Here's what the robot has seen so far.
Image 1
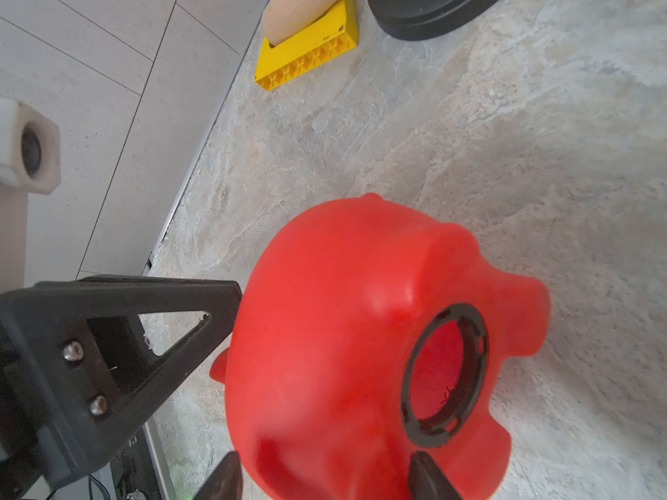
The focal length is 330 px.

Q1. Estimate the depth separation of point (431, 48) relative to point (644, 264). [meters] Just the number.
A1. 0.082

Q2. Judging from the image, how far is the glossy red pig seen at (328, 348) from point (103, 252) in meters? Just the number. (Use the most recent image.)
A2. 0.502

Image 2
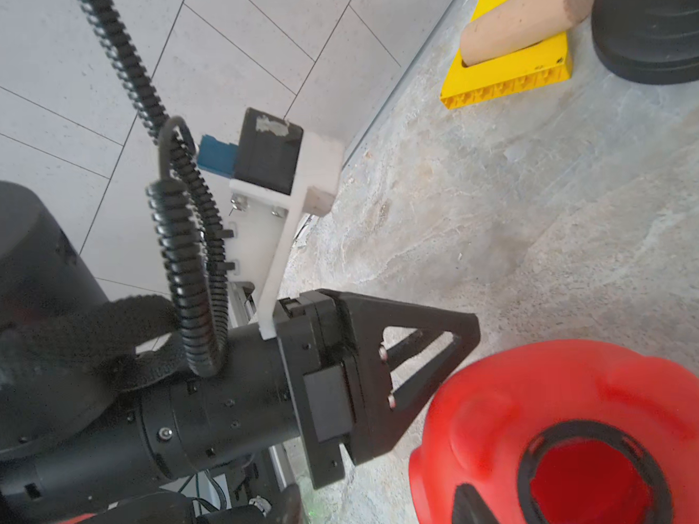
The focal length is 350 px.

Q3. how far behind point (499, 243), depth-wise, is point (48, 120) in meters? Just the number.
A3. 0.114

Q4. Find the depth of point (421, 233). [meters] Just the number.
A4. 0.310

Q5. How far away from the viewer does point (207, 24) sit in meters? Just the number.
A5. 0.371

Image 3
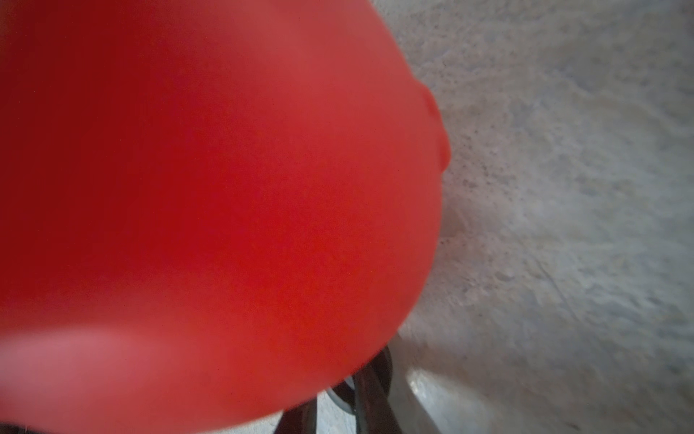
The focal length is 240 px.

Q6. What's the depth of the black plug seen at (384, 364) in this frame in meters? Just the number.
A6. 0.093

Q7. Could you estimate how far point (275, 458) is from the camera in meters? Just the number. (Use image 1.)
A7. 0.084

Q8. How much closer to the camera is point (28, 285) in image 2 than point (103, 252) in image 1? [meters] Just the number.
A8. 0.344

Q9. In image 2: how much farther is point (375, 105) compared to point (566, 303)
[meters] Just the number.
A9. 0.258

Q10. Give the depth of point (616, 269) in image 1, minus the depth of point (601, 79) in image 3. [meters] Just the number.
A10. 0.068

